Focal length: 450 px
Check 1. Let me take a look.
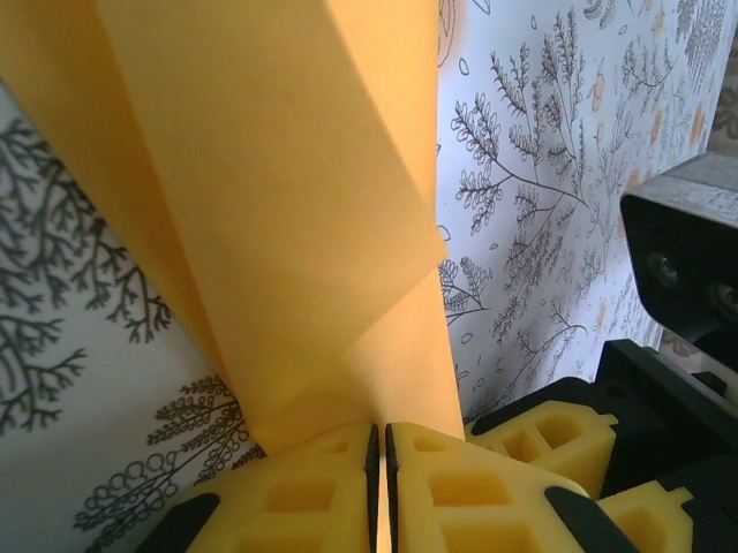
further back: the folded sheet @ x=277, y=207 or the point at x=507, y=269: the point at x=507, y=269
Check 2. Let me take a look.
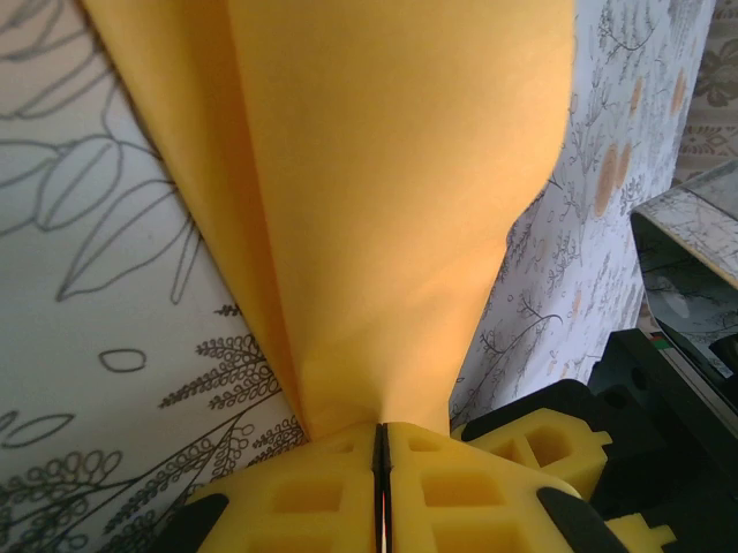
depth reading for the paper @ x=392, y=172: 2.7in
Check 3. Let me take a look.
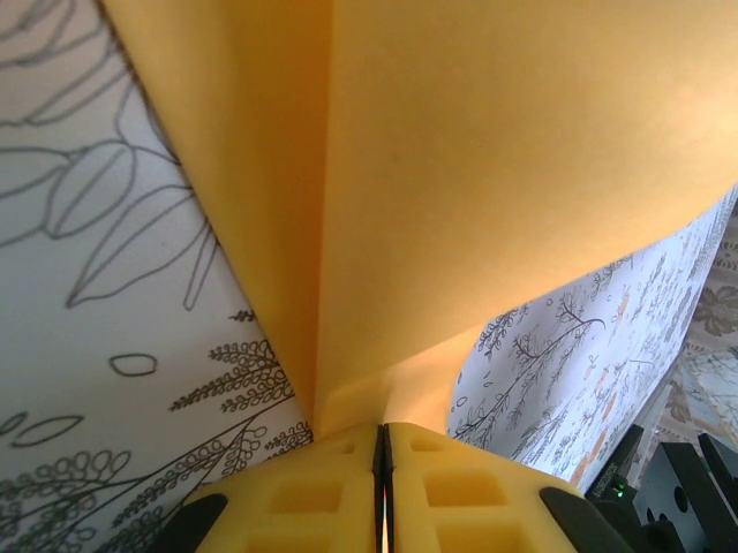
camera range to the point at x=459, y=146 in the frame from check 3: 2.8in
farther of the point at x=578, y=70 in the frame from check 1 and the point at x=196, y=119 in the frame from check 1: the point at x=578, y=70 in the frame from check 1
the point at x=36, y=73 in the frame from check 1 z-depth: 1.7in
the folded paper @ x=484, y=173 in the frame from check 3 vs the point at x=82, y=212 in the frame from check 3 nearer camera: the point at x=82, y=212 in the frame from check 3
